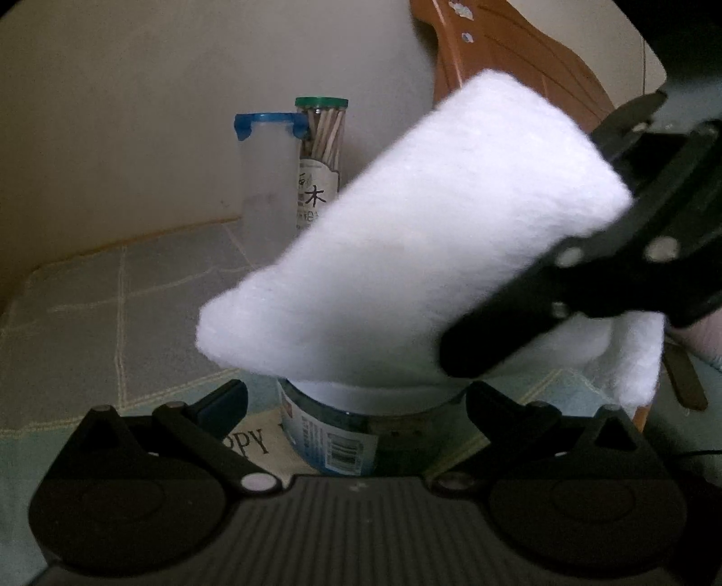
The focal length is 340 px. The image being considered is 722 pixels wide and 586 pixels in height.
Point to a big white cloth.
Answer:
[406, 252]

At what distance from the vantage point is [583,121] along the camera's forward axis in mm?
754

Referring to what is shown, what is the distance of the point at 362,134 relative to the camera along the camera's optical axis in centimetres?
55.6

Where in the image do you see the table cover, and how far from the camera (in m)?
[90,315], 0.238 m

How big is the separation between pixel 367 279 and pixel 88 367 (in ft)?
0.75

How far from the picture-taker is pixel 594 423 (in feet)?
0.24

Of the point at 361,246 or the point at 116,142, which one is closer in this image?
the point at 361,246

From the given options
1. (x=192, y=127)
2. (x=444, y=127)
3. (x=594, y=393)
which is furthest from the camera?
(x=192, y=127)

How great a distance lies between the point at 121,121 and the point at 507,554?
1.727 ft

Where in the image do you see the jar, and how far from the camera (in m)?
(331, 440), 0.127 m

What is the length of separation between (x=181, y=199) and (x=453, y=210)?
46.4cm

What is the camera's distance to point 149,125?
34.7 cm

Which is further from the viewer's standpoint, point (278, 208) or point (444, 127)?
point (278, 208)

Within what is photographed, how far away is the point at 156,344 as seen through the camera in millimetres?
222

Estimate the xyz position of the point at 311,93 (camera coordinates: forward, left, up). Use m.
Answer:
(0.466, 0.074, 0.344)

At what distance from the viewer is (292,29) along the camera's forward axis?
1.270 ft

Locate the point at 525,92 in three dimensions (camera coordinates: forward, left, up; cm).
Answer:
(7.4, -4.9, 6.1)

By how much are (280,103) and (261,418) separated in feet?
1.54

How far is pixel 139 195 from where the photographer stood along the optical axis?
384 mm

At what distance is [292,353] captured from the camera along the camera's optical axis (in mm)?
108
